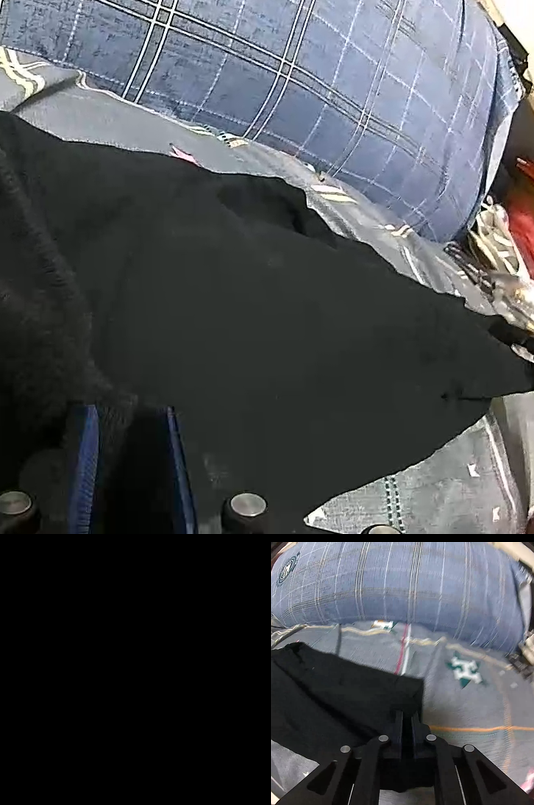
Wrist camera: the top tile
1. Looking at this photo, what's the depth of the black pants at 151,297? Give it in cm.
About 17.0 centimeters.
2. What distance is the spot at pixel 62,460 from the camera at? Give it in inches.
About 3.1 inches.
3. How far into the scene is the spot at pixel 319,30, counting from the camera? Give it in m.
About 0.493 meters.
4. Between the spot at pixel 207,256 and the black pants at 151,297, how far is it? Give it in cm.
About 4.0 centimeters.
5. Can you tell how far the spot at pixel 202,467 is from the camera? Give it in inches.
About 3.4 inches.
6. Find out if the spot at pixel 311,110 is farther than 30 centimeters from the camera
Yes.
